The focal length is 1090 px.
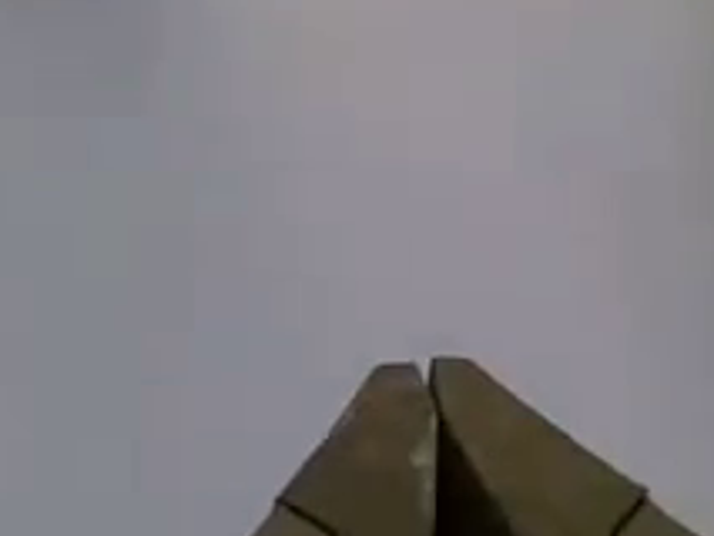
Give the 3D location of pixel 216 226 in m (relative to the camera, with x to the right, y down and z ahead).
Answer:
(-0.051, -0.015, 0.388)

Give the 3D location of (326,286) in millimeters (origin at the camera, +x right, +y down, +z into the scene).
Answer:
(-10, 6, 359)

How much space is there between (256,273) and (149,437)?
6.7 centimetres

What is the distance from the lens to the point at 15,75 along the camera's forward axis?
479mm

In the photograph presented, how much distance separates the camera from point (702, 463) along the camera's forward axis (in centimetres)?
29.1

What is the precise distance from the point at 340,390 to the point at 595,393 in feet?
0.244

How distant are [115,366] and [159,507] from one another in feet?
0.189

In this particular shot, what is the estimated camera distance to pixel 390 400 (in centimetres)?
9.6

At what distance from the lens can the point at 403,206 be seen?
374mm

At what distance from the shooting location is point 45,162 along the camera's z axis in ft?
1.430

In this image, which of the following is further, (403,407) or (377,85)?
(377,85)

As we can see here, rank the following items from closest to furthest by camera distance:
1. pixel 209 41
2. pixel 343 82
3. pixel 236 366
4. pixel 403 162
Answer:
pixel 236 366 < pixel 403 162 < pixel 343 82 < pixel 209 41

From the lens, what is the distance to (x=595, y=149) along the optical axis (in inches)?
14.54

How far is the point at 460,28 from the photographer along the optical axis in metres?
0.425

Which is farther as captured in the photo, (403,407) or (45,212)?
(45,212)

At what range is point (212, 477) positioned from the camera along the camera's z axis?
323mm

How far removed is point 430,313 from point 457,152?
0.227ft

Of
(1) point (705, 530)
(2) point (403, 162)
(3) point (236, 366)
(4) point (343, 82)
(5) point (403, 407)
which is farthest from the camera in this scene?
(4) point (343, 82)

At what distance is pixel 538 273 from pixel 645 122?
0.072 meters

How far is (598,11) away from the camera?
0.414 m

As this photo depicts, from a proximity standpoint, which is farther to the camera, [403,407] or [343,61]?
[343,61]

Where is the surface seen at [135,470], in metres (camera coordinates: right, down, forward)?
(-0.067, 0.061, 0.330)
